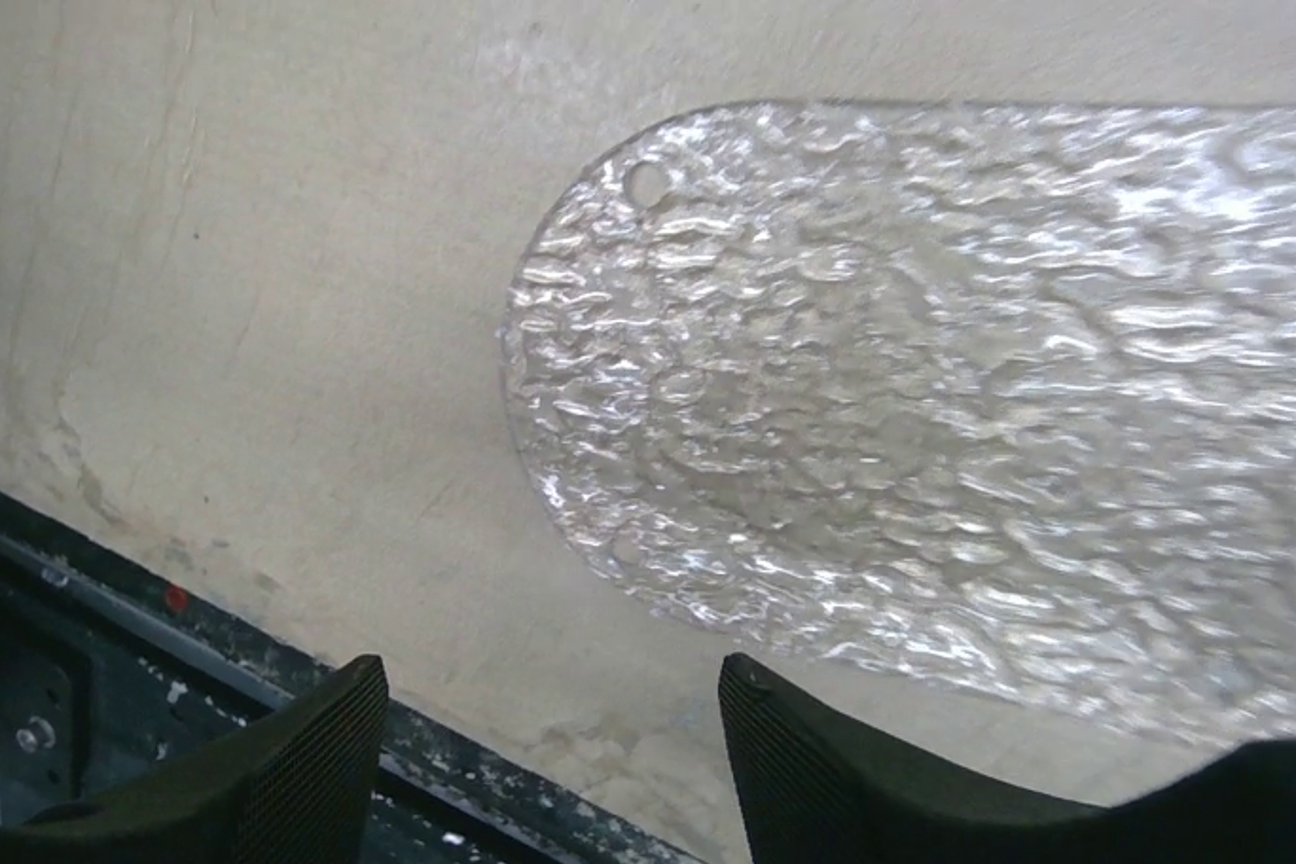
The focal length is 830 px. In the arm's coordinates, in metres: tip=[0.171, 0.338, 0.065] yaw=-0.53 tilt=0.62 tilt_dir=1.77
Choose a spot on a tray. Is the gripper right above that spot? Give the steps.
Tray: at (961, 379)
Spot straight below the gripper: (657, 552)
Gap right in the picture ≈ 0.061 m
Gap up in the picture ≈ 0.046 m
Picture right, in the arm's axes = (cos(yaw), sin(yaw)) = (cos(-0.53), sin(-0.53)) = (0.863, -0.506)
Picture up, in the arm's axes = (-sin(yaw), cos(yaw)) = (0.506, 0.863)
Move = gap right × picture right + gap up × picture up = 0.061 × (0.863, -0.506) + 0.046 × (0.506, 0.863) = (0.076, 0.009) m
New position = tip + move = (0.171, 0.338) + (0.076, 0.009) = (0.247, 0.347) m
Distance to move = √(0.076² + 0.009²) = 0.077 m
Lined up (within 0.02 m)? 0.077 ≥ 0.02, so no
